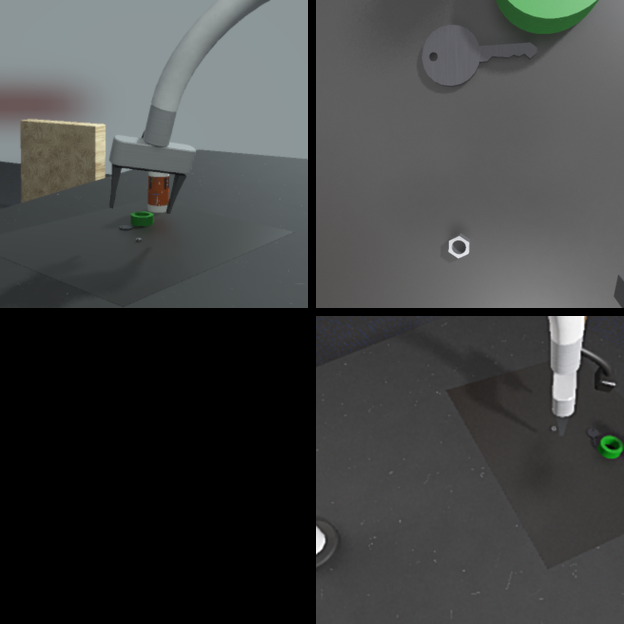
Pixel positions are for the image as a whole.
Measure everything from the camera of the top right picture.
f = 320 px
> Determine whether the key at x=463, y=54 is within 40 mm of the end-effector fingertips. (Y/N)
N
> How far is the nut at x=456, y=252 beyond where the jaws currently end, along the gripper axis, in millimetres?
52 mm
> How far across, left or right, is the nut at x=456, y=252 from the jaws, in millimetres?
4 mm right
